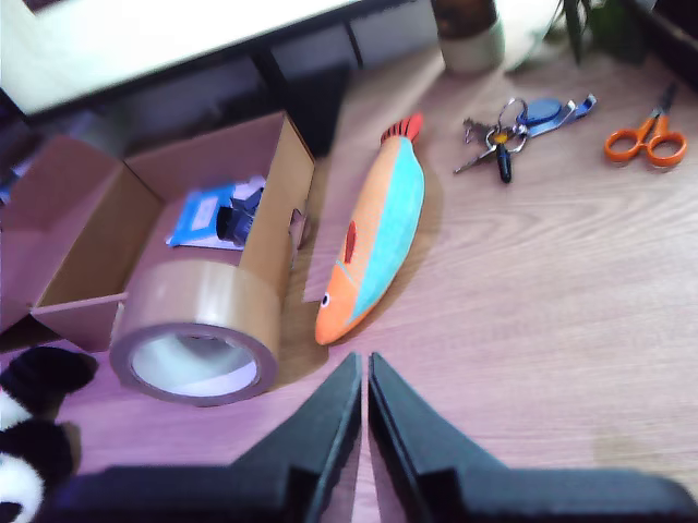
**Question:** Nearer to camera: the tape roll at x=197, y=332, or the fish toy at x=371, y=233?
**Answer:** the tape roll

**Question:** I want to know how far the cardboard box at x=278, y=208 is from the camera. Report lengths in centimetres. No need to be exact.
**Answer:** 43 cm

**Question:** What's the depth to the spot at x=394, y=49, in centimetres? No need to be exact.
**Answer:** 63 cm

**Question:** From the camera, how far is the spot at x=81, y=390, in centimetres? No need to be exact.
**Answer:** 44 cm

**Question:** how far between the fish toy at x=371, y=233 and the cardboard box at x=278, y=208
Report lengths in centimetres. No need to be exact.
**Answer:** 11 cm

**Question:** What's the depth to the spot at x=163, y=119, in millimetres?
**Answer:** 738 mm

